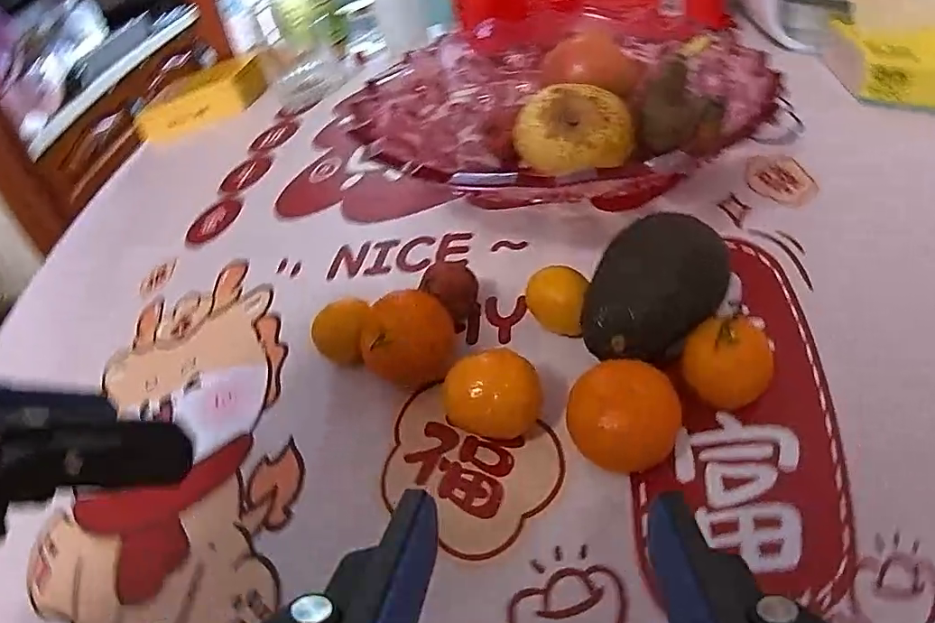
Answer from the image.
- What width must the gripper clear to close on the avocado @ column 662, row 278? Roughly is fine. Don't use digits.
- Five centimetres.
- Find the distance between the avocado @ column 662, row 278 and the camera. Roughly is fine. Don't use digits.
- Twenty-two centimetres.
